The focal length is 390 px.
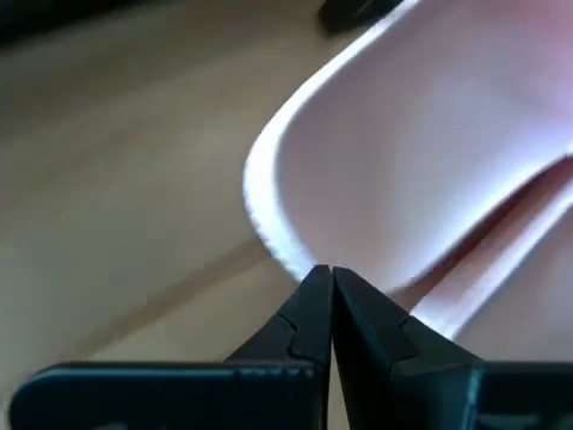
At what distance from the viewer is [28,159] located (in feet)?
0.408

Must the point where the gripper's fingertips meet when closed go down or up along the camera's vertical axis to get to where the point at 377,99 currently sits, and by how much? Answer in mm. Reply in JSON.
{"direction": "up", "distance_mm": 63}

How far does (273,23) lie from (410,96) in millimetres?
59

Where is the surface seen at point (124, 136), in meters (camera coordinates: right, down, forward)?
(-0.054, -0.026, 0.132)

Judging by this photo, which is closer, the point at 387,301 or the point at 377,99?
the point at 387,301

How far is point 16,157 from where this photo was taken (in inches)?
4.85

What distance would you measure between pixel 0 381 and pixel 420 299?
14.6 cm

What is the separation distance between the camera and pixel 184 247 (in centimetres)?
13.8

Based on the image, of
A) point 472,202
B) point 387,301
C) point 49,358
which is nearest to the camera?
point 387,301

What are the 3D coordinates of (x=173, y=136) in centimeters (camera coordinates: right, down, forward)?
(-3.9, -2.7, 13.7)

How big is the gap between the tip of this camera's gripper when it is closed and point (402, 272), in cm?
4.9

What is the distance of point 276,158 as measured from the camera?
0.134 meters

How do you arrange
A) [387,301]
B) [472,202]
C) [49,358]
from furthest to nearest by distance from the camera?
[472,202] > [49,358] > [387,301]

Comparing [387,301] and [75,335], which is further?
[75,335]

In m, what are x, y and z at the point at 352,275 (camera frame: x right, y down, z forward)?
(0.017, 0.015, 0.098)

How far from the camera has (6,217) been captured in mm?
122

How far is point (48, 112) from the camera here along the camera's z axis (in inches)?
4.96

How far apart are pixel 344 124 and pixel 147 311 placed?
95 mm

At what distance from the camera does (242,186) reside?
0.473 feet

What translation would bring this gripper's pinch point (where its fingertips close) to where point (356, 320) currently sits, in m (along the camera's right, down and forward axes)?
(-0.001, 0.000, -0.034)

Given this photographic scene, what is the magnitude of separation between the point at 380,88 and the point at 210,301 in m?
0.099

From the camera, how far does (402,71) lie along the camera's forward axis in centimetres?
14.3

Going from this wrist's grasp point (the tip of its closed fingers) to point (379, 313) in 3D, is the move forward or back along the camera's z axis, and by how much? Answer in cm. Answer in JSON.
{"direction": "back", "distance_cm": 3.4}

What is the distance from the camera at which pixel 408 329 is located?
0.068m

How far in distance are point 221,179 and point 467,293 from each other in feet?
0.337

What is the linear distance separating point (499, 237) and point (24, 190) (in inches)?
6.87
